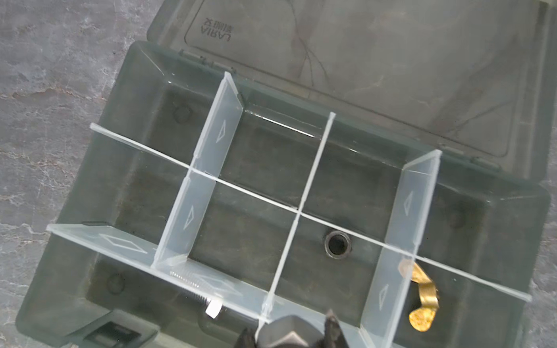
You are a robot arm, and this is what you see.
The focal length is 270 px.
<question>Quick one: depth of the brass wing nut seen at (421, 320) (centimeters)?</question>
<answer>It's 19.2 cm away.</answer>
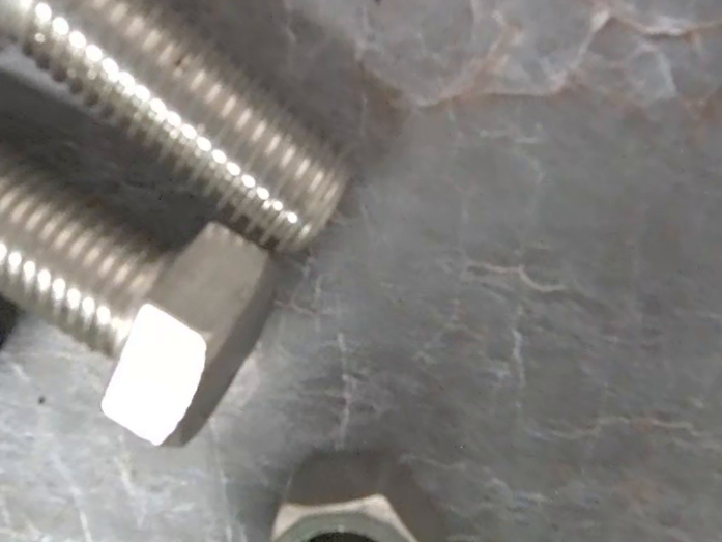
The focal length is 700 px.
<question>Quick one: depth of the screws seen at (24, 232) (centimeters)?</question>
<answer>It's 8.1 cm away.</answer>
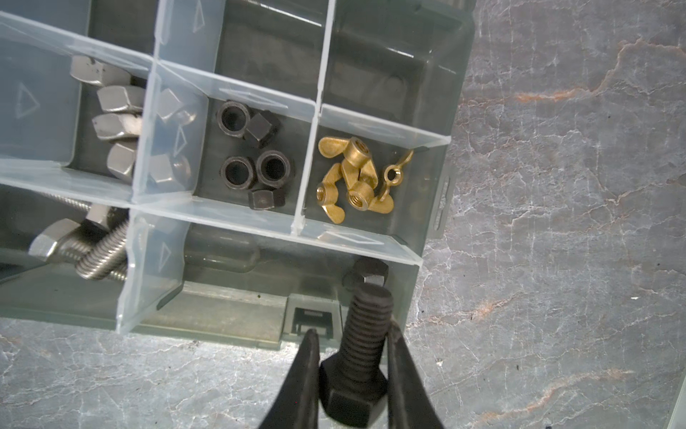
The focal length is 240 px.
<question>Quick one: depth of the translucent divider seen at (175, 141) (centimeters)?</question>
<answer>It's 13.1 cm away.</answer>
